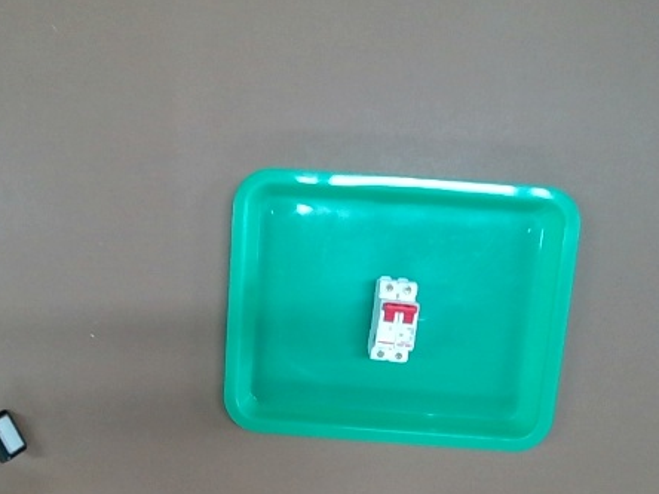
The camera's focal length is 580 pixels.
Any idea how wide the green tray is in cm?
From the image, the width of the green tray is estimated at 32.9 cm.
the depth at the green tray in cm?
The green tray sits 61.0 cm from the camera.
